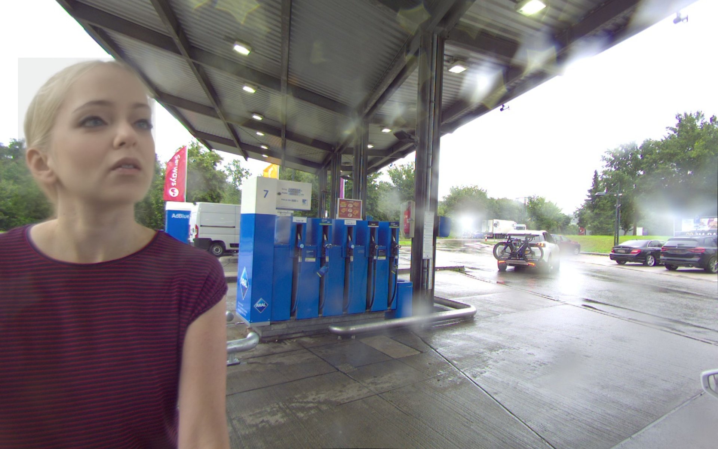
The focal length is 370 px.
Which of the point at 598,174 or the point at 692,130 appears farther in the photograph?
the point at 598,174

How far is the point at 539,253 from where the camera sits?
13108 millimetres

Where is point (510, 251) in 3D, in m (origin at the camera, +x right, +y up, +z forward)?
(5.27, -0.83, 13.03)

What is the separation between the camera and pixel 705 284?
11323mm

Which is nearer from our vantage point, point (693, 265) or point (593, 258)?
point (693, 265)

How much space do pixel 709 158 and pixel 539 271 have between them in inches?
1684

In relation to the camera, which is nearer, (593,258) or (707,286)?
(707,286)

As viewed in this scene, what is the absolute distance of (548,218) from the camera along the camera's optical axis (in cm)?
7929

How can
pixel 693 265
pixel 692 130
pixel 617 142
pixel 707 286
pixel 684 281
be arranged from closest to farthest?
pixel 707 286
pixel 684 281
pixel 693 265
pixel 692 130
pixel 617 142

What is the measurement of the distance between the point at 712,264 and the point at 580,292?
12922mm

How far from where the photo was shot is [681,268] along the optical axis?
16495 millimetres

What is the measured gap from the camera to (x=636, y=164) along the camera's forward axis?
4734 centimetres

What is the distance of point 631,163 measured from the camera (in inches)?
1891

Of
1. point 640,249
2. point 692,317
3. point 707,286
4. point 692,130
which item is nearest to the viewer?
point 692,317

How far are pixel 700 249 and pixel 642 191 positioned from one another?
33476mm

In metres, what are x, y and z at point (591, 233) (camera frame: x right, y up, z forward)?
(26.15, -0.69, 41.97)

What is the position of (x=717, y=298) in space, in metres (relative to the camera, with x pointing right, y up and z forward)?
(8.66, -1.65, 8.96)

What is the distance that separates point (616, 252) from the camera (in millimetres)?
20533

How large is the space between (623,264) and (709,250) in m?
3.24

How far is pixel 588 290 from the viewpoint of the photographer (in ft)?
30.1

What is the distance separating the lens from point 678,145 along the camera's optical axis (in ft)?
152

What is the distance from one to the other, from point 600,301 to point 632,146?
173 ft

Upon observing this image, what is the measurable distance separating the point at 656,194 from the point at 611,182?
4.97m
